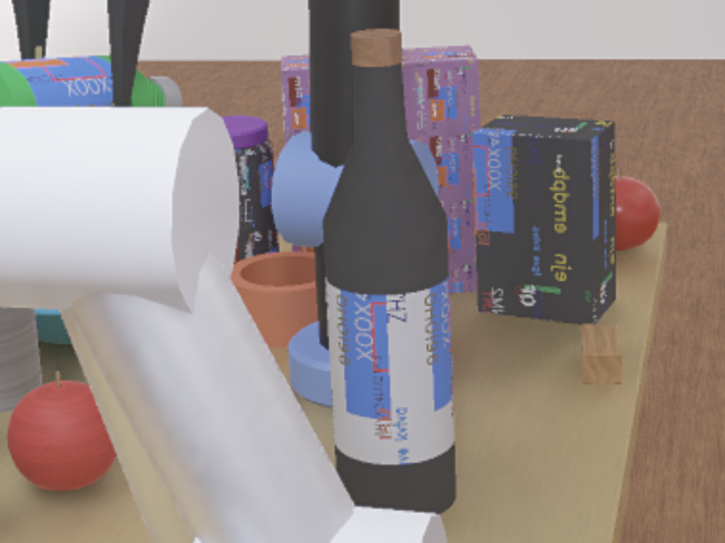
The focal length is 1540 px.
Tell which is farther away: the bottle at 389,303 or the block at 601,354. The block is more distant.
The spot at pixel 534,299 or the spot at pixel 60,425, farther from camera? The spot at pixel 534,299 is more distant.
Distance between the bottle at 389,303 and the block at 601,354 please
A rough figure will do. It comes to 28 cm.
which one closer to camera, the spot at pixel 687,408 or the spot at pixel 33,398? It's the spot at pixel 33,398.
